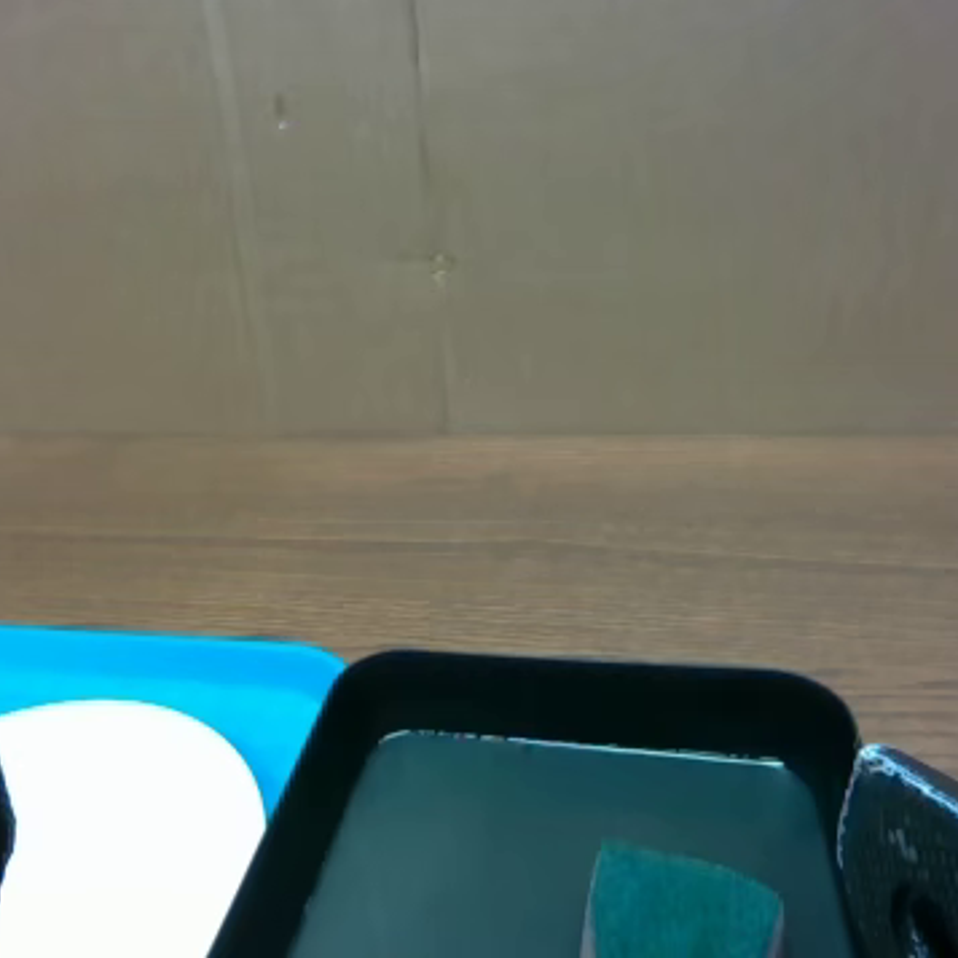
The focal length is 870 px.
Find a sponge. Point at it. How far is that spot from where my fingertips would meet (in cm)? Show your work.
Where the fingertips would meet: pixel (419, 791), depth ≈ 9.5 cm
Sponge: pixel (672, 908), depth ≈ 25.0 cm
Forward = object depth - fingertip depth = 25.0 - 9.5 = 15.5 cm
Right of the fingertips ≈ 7.3 cm
Down from the fingertips ≈ 9.1 cm
Total distance = √(forward² + right² + down²) = √(15.5² + 7.3² + 9.1²) = 19.4 cm
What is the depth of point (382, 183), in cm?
59.7
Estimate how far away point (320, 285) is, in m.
0.637
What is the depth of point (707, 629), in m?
0.416
